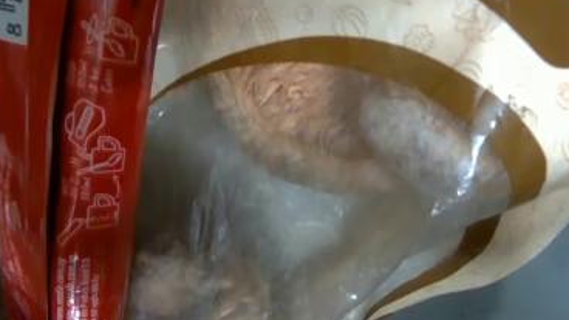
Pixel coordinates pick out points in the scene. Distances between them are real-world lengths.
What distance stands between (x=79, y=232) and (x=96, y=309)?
0.014 m

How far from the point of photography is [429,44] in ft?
0.234

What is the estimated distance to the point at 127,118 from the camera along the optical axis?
6.8cm

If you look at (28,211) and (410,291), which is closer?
(28,211)

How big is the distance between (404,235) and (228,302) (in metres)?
0.032

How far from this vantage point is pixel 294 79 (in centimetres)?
7.5

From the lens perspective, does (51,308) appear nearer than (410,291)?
Yes

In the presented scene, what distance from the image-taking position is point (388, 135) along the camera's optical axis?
0.076 m

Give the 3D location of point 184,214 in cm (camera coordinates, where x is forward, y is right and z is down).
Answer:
(8.4, -1.7, 0.9)

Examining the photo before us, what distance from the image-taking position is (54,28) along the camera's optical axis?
0.062 m

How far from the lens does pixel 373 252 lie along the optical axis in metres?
0.083

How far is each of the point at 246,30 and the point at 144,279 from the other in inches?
1.75

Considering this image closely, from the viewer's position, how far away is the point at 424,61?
0.236 ft

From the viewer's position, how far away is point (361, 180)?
0.261 ft

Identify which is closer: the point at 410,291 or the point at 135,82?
the point at 135,82

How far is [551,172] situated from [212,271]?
0.189 feet

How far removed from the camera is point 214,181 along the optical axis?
0.082 meters

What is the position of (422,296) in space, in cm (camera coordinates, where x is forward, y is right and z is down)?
(10.3, 2.9, 2.8)

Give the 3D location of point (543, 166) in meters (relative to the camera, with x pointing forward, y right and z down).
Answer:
(0.077, 0.040, 0.001)

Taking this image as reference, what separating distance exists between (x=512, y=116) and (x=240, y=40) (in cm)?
4.1

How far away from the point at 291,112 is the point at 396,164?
18 mm
